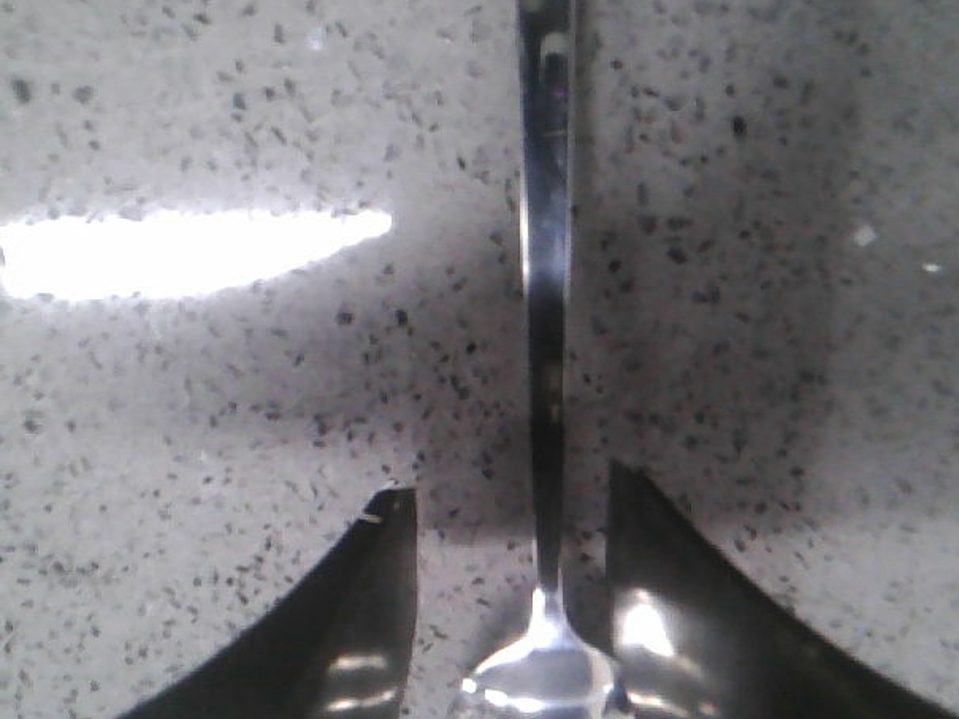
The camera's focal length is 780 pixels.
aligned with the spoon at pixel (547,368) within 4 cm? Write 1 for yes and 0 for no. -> 1
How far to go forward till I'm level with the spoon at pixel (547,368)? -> 2.1 cm
